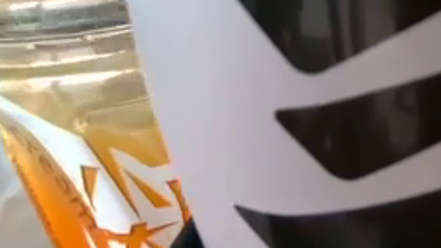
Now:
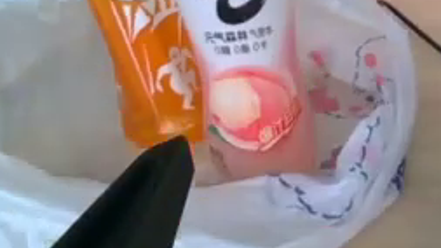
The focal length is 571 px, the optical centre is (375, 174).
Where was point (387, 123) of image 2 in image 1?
out of view
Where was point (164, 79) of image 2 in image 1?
out of view
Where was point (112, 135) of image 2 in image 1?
out of view
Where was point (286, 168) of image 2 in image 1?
out of view
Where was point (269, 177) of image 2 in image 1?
out of view
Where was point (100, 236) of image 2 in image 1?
on the gripper
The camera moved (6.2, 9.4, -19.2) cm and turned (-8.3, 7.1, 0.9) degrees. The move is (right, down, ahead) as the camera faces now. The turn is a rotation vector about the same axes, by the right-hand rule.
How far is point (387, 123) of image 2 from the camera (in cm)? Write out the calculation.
In image 1: out of view, so can't triangulate
Depth ≈ 32.6 cm
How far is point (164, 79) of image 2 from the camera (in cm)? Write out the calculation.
In image 1: out of view, so can't triangulate
Depth ≈ 35.1 cm
